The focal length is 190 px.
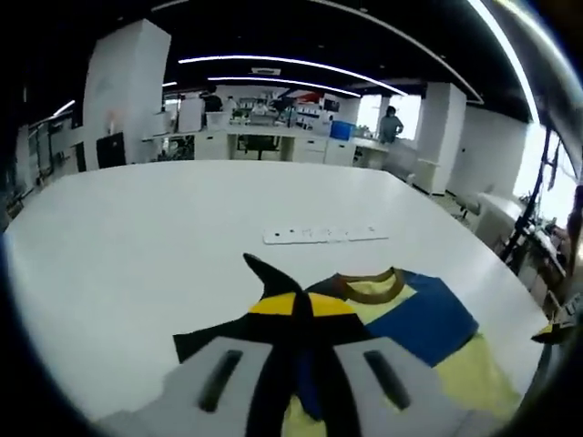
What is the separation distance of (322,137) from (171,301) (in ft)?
8.000

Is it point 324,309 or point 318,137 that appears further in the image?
point 318,137

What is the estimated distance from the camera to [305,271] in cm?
30.8

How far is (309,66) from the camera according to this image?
4592 mm

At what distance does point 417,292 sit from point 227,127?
237.9cm

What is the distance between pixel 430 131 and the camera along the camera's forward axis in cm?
329.1

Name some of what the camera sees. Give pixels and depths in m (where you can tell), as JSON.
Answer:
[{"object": "black sleeve", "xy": [205, 340]}, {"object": "thin white strip", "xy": [323, 235], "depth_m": 0.407}, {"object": "brown-edged collar", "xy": [369, 284], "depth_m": 0.285}]

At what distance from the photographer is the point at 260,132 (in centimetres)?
205.9

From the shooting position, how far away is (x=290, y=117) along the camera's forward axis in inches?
206.45

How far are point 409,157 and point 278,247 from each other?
2.567m

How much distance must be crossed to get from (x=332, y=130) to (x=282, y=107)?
3.493 meters

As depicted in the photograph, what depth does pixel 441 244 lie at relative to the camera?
0.426 meters

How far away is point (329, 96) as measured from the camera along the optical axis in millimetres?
5494

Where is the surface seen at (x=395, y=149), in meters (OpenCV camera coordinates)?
(1.343, -0.905, 2.346)

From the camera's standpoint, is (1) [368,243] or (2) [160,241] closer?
(2) [160,241]

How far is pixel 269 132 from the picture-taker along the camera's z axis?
83.65 inches

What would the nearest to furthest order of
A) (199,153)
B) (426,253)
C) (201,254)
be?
(201,254), (426,253), (199,153)

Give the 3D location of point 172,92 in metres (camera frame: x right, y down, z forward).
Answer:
(-3.707, -3.554, 3.822)
